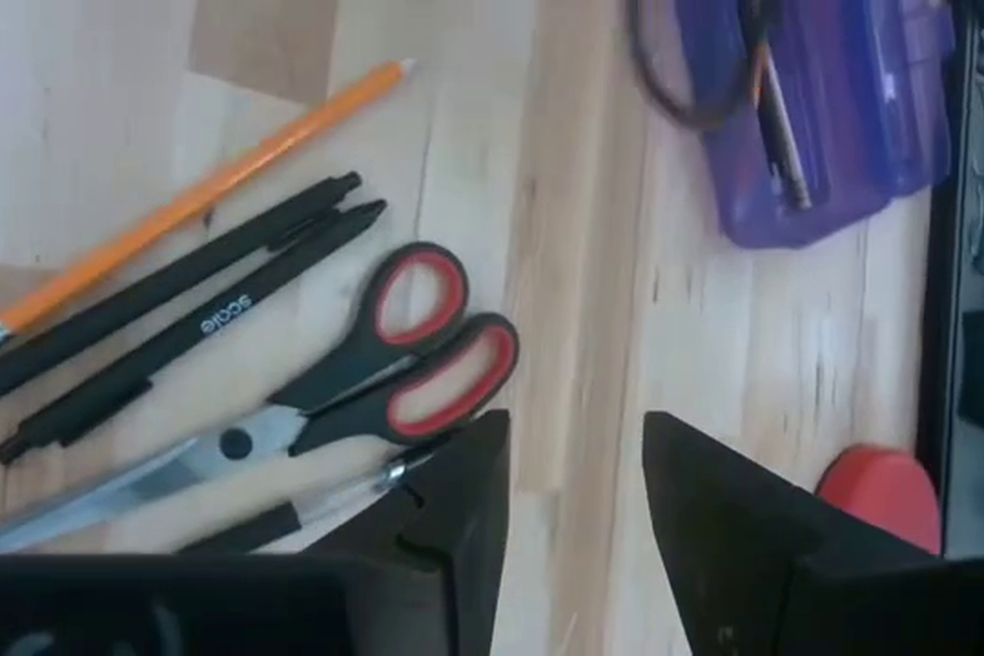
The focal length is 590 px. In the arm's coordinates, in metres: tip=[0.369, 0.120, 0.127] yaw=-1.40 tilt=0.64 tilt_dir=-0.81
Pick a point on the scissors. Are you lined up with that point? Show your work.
Scissors: at (336, 403)
Where the gripper would land if it went straight down: (364, 372)
Offset right in the image ~ -0.010 m
Offset up in the image ~ -0.011 m
Image right, in the arm's axes = (cos(yaw), sin(yaw)) = (cos(-1.40), sin(-1.40)) = (0.170, -0.985)
Image up, in the arm's axes = (-sin(yaw), cos(yaw)) = (0.985, 0.170)
Move = offset right * image right + offset up * image up = -0.010 * (0.170, -0.985) + (-0.011) * (0.985, 0.170) = (-0.013, 0.008) m
New position = tip + move = (0.369, 0.120) + (-0.013, 0.008) = (0.356, 0.128) m
Distance to move = sqrt((-0.013)**2 + 0.008**2) = 0.015 m
Lined up (within 0.02 m)? 0.015 < 0.02, so yes
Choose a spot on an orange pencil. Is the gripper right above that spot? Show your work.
Orange pencil: at (372, 88)
Where the gripper would land if it went straight down: (364, 372)
Offset right in the image ~ 0.005 m
Offset up in the image ~ 0.111 m
Image right, in the arm's axes = (cos(yaw), sin(yaw)) = (cos(-1.40), sin(-1.40)) = (0.170, -0.985)
Image up, in the arm's axes = (-sin(yaw), cos(yaw)) = (0.985, 0.170)
Move = offset right * image right + offset up * image up = 0.005 * (0.170, -0.985) + 0.111 * (0.985, 0.170) = (0.110, 0.014) m
New position = tip + move = (0.369, 0.120) + (0.110, 0.014) = (0.479, 0.134) m
Distance to move = sqrt(0.110**2 + 0.014**2) = 0.111 m
Lined up (within 0.02 m)? 0.111 >= 0.02, so no
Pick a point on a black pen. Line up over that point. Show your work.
Black pen: at (106, 392)
Where the gripper would land if it went straight down: (364, 372)
Offset right in the image ~ -0.082 m
Offset up in the image ~ -0.003 m
Image right, in the arm's axes = (cos(yaw), sin(yaw)) = (cos(-1.40), sin(-1.40)) = (0.170, -0.985)
Image up, in the arm's axes = (-sin(yaw), cos(yaw)) = (0.985, 0.170)
Move = offset right * image right + offset up * image up = -0.082 * (0.170, -0.985) + (-0.003) * (0.985, 0.170) = (-0.017, 0.080) m
New position = tip + move = (0.369, 0.120) + (-0.017, 0.080) = (0.352, 0.200) m
Distance to move = sqrt((-0.017)**2 + 0.080**2) = 0.082 m
Lined up to begin with (within 0.02 m)? 0.082 >= 0.02, so no
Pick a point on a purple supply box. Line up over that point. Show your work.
Purple supply box: at (859, 48)
Where the gripper would land if it went straight down: (364, 372)
Offset right in the image ~ 0.316 m
Offset up in the image ~ 0.196 m
Image right, in the arm's axes = (cos(yaw), sin(yaw)) = (cos(-1.40), sin(-1.40)) = (0.170, -0.985)
Image up, in the arm's axes = (-sin(yaw), cos(yaw)) = (0.985, 0.170)
Move = offset right * image right + offset up * image up = 0.316 * (0.170, -0.985) + 0.196 * (0.985, 0.170) = (0.247, -0.278) m
New position = tip + move = (0.369, 0.120) + (0.247, -0.278) = (0.616, -0.158) m
Distance to move = sqrt(0.247**2 + (-0.278)**2) = 0.372 m
Lined up to begin with (within 0.02 m)? 0.372 >= 0.02, so no
